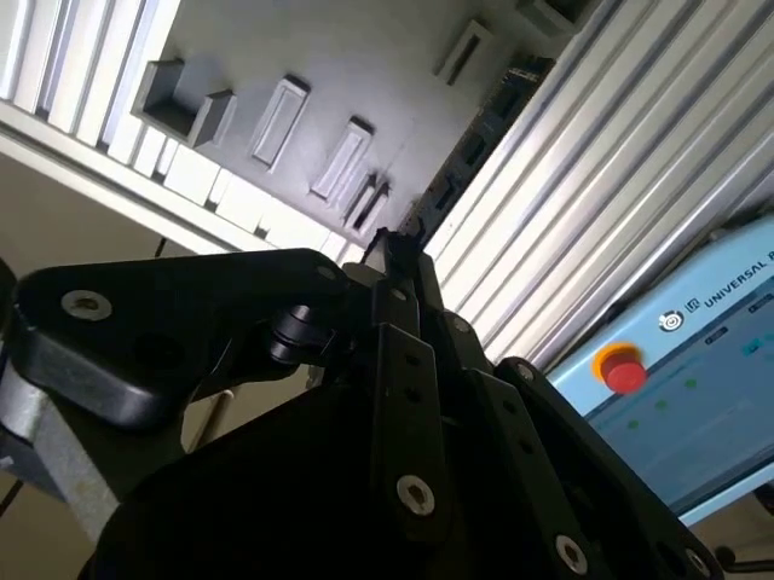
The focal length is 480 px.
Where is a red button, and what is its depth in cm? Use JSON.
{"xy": [623, 369], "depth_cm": 34.0}
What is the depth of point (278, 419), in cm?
7.6
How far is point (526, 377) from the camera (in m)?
0.112
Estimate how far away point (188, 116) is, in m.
0.303
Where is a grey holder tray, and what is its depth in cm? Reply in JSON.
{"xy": [352, 73], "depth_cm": 29.4}
